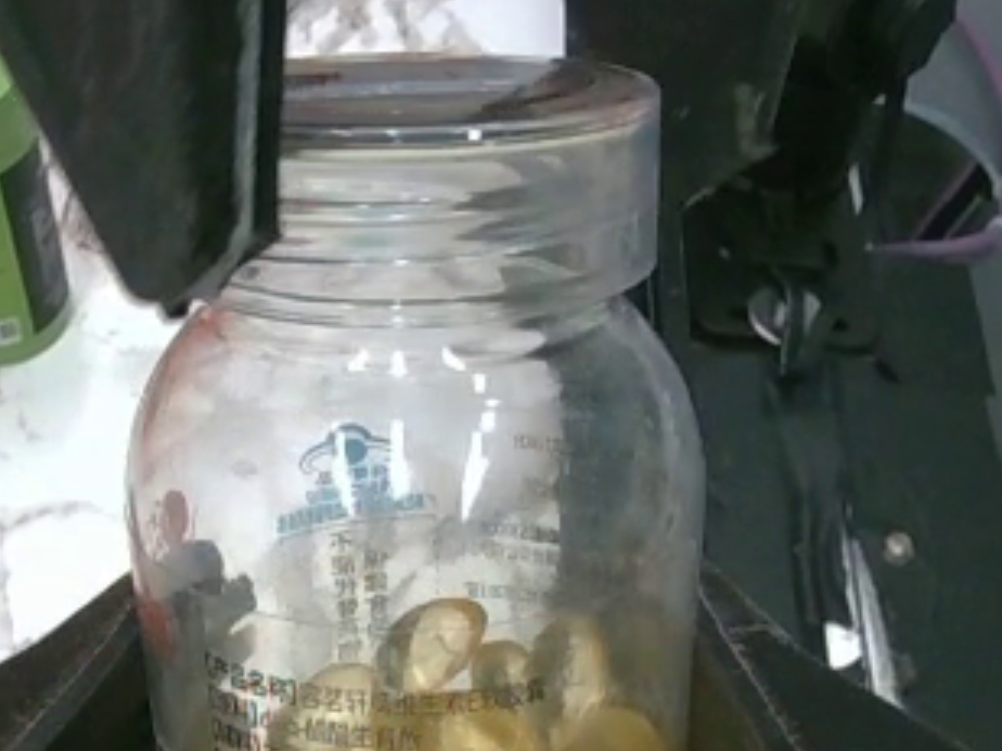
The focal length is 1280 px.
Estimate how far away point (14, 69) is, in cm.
8.8
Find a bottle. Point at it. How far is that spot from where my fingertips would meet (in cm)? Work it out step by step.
Where the fingertips would meet: at (435, 585), depth ≈ 14.9 cm
Bottle: at (421, 476), depth ≈ 9.2 cm
Ahead = object depth − fingertip depth = 9.2 − 14.9 = -5.7 cm
Right of the fingertips ≈ 0.1 cm
Down from the fingertips ≈ -1.5 cm
Straight-line distance = √(ahead² + right² + down²) = √((-5.7)² + 0.1² + (-1.5)²) = 5.9 cm
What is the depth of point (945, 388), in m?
0.468
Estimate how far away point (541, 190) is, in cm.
8.7
